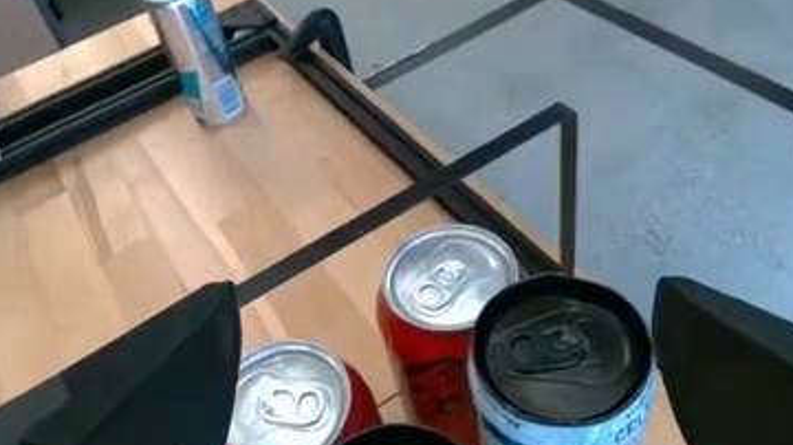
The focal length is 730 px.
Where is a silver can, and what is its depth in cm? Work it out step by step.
Position in the image: (183, 14)
Opposite edges: (173, 59), (223, 37)
Apparent size = √((223 - 173)² + (59 - 37)²) = 55 px
Physical size ≈ 4.7 cm
Distance from the camera = focal length · physical size / apparent size = 730 · 4.7 / 55 = 62.4 cm
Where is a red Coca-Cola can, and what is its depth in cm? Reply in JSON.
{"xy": [305, 402], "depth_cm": 26.2}
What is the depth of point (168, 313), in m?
0.093
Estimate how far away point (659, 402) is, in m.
0.371
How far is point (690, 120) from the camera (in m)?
1.706
